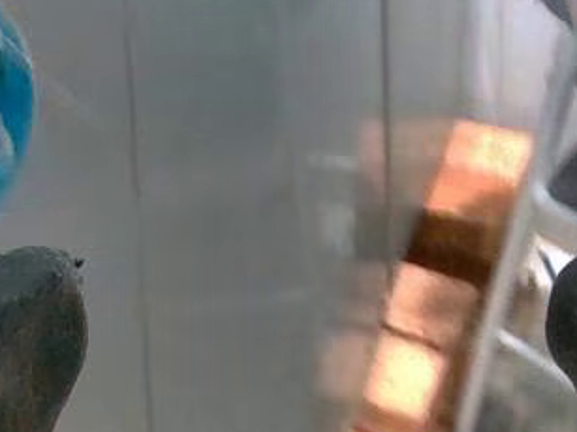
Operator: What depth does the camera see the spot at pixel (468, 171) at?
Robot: I'd estimate 0.964 metres.
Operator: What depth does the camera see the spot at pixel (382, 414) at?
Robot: I'd estimate 0.758 metres.
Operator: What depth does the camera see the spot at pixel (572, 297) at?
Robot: I'd estimate 0.097 metres.
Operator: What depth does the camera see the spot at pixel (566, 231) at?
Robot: I'd estimate 0.639 metres.
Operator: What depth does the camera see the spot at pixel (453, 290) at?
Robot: I'd estimate 0.856 metres.
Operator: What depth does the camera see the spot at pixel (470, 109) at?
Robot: I'd estimate 1.098 metres.
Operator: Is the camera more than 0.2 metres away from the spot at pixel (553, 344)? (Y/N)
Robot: N
